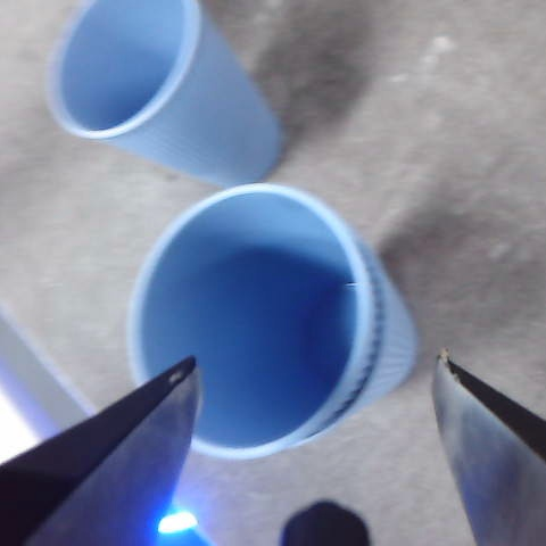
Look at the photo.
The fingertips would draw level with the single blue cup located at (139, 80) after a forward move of 18.5 cm.
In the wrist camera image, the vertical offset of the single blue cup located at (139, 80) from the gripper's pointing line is 6.8 cm up.
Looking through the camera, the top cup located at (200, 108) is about 23.5 cm away.
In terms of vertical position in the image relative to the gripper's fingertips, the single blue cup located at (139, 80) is further up.
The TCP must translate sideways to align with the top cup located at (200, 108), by 5.3 cm left.
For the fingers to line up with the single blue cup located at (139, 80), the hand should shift 9.7 cm left.
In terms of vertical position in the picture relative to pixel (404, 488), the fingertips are further up.
